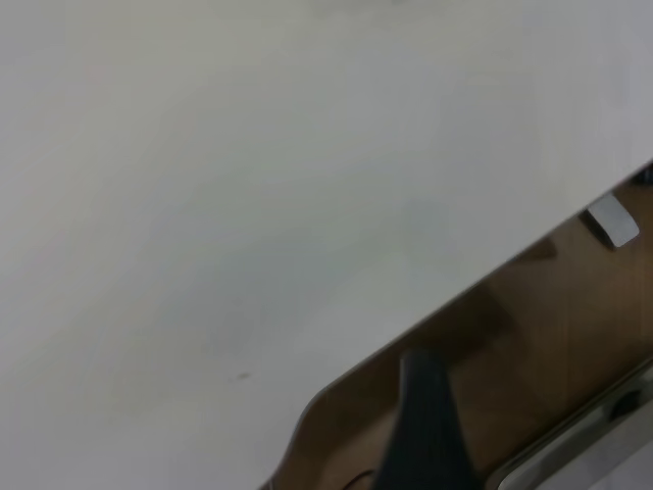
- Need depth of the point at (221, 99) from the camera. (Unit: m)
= 0.430
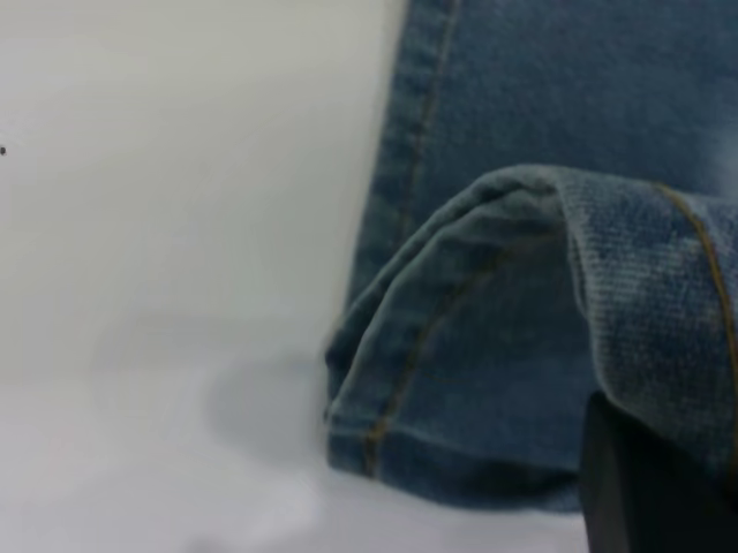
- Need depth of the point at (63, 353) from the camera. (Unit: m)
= 0.212
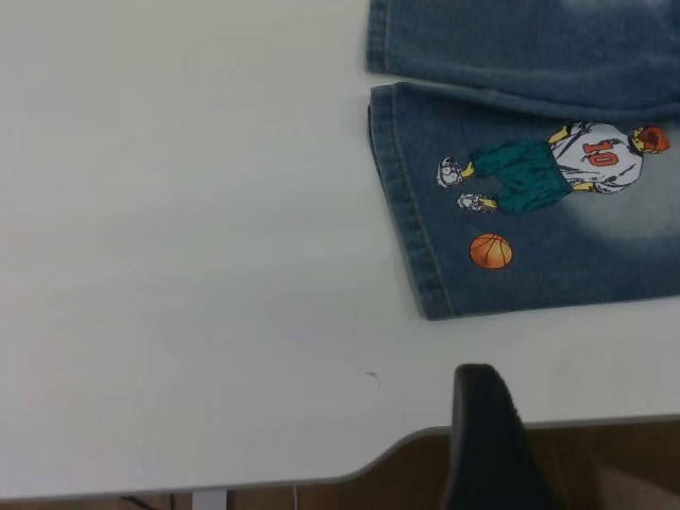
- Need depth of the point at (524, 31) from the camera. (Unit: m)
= 0.514
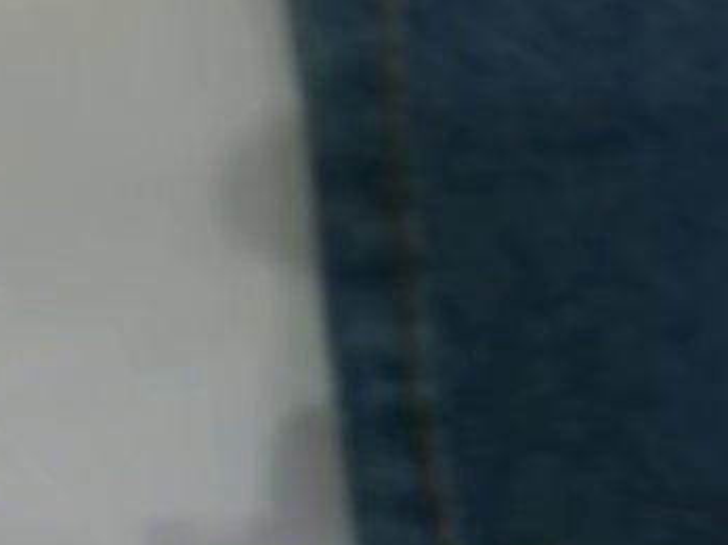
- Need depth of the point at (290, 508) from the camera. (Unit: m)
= 0.216
